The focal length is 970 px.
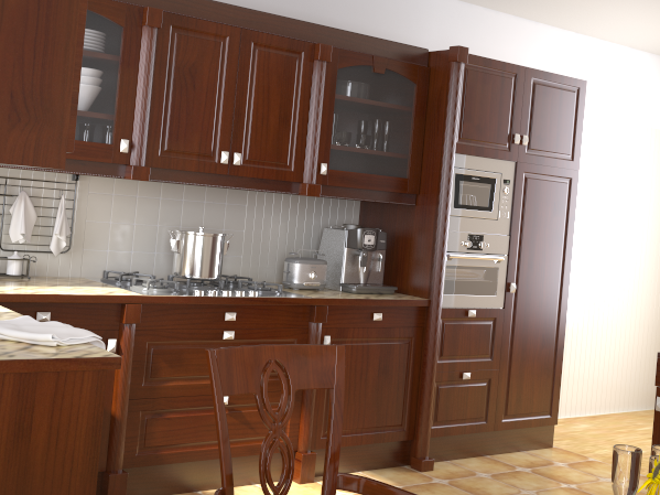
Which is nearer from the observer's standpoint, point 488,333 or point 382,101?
point 382,101

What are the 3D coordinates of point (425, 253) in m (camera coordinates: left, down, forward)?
(-0.47, 0.03, 4.74)

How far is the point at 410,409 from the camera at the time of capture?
4723mm

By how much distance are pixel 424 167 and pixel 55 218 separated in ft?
5.80

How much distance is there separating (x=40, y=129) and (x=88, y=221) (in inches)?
80.8

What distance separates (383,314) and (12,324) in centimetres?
232

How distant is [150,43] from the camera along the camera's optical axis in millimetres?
3830

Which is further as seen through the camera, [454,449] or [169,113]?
[454,449]

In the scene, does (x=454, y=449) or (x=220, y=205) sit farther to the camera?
(x=454, y=449)

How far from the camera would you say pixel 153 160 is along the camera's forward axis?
3.92 m

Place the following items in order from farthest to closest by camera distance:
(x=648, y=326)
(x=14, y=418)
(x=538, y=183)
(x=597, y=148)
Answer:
(x=648, y=326), (x=597, y=148), (x=538, y=183), (x=14, y=418)

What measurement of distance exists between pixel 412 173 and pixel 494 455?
155 centimetres

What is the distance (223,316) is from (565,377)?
120 inches

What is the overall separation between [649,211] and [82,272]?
410 cm

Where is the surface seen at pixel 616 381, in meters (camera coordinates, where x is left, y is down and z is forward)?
(-1.94, 0.90, 6.63)

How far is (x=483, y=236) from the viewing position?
4927mm

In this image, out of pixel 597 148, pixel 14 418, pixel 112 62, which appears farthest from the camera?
pixel 597 148

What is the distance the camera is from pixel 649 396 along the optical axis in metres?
6.87

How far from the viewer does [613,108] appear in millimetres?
6375

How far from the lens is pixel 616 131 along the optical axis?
6410 mm

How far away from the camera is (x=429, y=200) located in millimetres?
4740

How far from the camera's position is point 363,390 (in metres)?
4.53

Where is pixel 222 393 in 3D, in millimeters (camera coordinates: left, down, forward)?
(202, 272, 1848)
